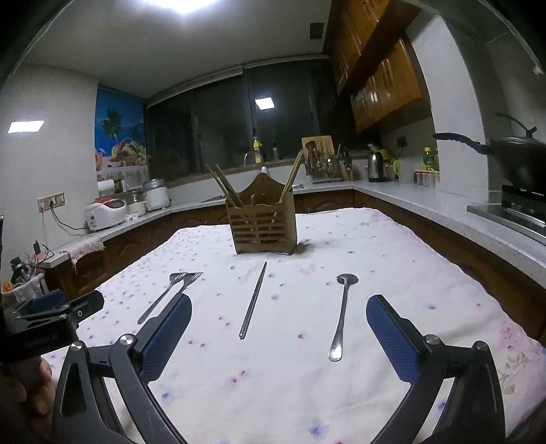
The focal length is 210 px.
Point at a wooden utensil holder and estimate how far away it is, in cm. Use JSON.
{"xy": [262, 225], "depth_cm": 45.3}
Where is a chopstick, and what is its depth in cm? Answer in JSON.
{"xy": [258, 284], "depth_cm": 34.2}
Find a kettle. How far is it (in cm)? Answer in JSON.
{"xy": [376, 170], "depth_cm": 129.8}
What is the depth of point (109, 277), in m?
0.858
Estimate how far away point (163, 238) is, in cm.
139.9
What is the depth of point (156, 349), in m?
0.065
